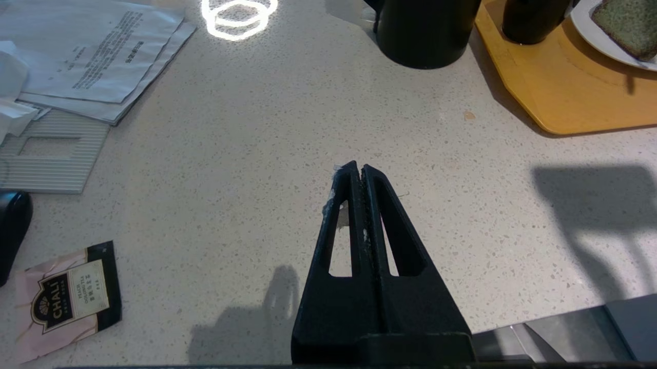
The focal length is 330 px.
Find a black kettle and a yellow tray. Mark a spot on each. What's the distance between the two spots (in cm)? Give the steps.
Black kettle: pixel (423, 27), depth ≈ 41.6 cm
Yellow tray: pixel (585, 94), depth ≈ 43.6 cm
Gap in the image plane ≈ 23.4 cm
Depth gap = 43.6 − 41.6 = 2.0 cm
Distance = √(gap in the image plane² + depth gap²) = √(23.4² + 2.0²) = 23.5 cm
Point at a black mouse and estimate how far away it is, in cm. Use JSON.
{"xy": [17, 227], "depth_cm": 35.1}
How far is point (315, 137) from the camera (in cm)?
41.2
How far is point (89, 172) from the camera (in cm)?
39.0
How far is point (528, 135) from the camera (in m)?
0.410
